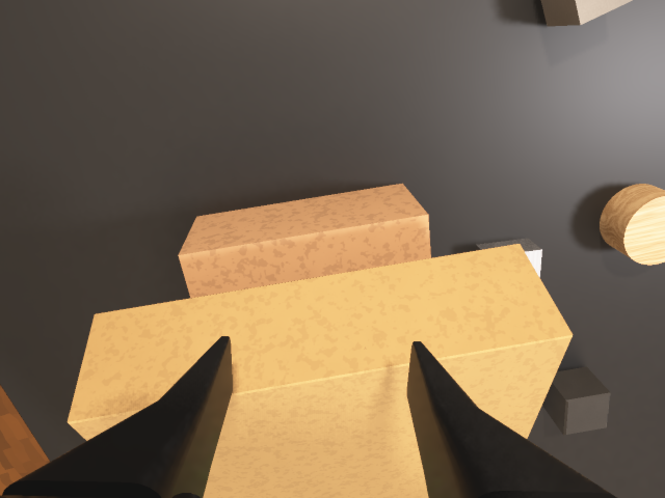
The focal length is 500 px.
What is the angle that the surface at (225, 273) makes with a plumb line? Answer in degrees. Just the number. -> 90
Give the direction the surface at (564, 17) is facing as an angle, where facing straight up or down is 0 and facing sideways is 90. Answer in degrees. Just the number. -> 90
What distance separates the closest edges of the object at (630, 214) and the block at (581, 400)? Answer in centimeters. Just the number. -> 7.9
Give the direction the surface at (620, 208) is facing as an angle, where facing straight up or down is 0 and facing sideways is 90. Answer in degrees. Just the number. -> 90
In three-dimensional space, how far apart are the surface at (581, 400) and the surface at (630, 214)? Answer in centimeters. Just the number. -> 11.1
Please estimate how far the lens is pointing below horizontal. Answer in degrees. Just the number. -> 66
